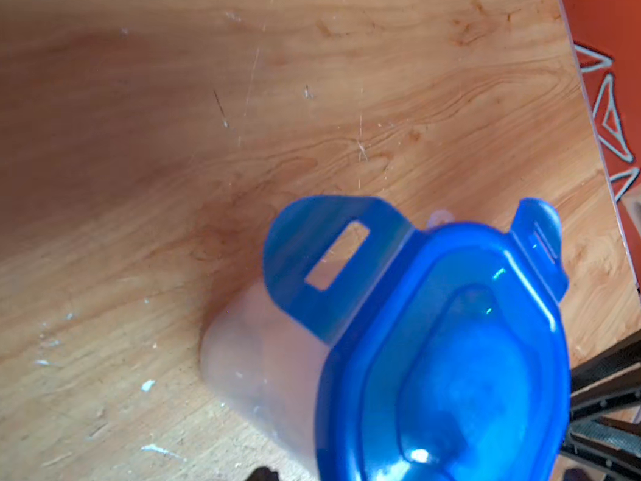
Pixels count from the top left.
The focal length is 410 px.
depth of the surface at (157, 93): 22 cm
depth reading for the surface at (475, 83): 32 cm
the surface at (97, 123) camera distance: 21 cm
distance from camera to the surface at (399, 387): 9 cm
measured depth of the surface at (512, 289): 10 cm
